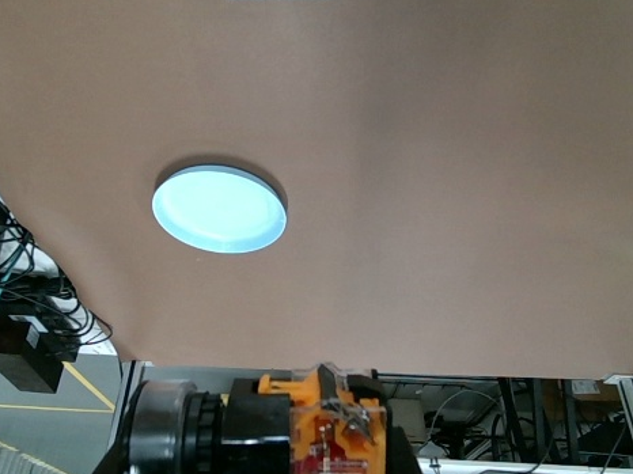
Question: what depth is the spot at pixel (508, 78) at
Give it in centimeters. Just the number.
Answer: 54.8

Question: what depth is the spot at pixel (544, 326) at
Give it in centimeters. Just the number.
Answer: 99.0

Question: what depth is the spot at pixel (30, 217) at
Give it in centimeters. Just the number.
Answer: 77.7

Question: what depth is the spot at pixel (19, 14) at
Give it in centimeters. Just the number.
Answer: 50.5

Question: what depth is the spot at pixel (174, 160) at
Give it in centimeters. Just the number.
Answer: 66.6

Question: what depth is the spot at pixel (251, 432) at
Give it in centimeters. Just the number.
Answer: 12.8

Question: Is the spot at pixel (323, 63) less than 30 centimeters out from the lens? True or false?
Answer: False.

